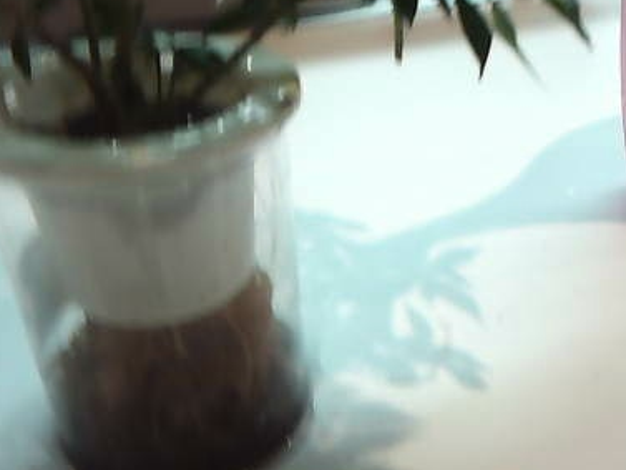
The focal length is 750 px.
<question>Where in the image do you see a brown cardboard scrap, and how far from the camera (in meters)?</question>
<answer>no brown cardboard scrap in this image</answer>
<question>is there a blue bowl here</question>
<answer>no</answer>
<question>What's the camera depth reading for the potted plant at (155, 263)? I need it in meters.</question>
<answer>approx. 0.239 m</answer>
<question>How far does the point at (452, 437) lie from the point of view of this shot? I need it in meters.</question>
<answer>approx. 0.297 m</answer>
